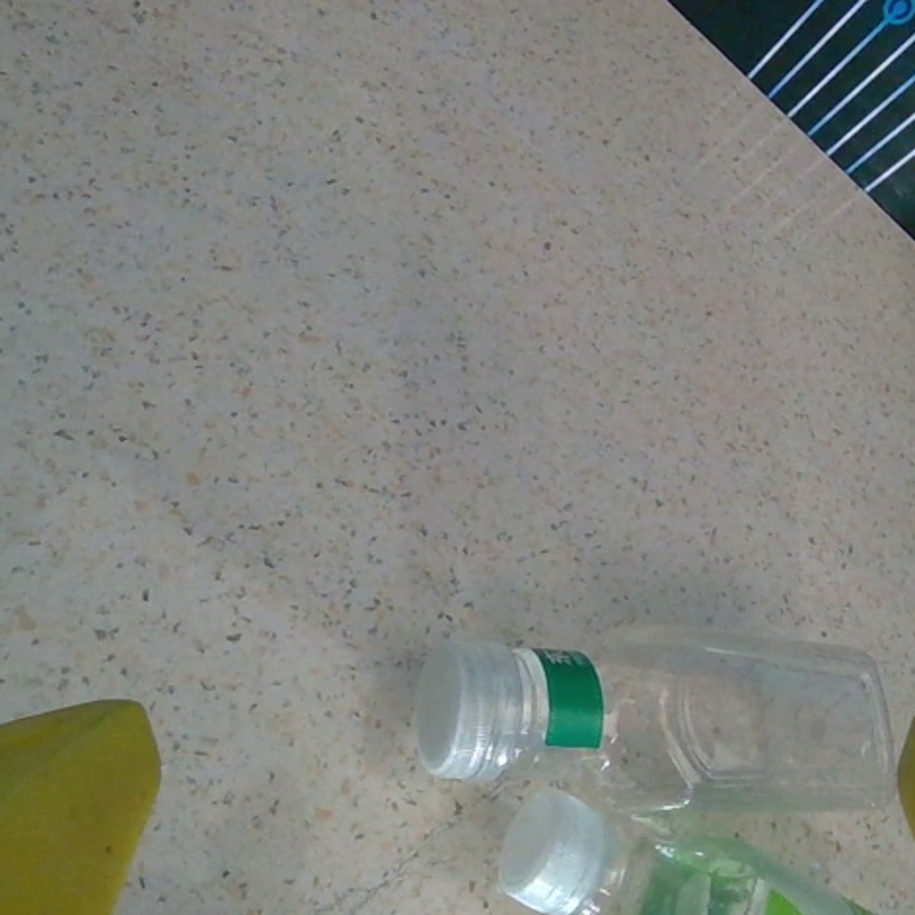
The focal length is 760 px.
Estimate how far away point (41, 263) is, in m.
0.245
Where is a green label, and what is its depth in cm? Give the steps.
Location: (575, 686)
Edge pixels: (566, 653), (577, 746)
Apparent size = sqrt((577 - 566)^2 + (746 - 653)^2) = 94 px
True size ≈ 2.7 cm
Distance = focal length * true size / apparent size = 760 * 2.7 / 94 = 21.8 cm
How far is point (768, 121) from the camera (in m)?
0.487
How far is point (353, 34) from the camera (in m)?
0.345
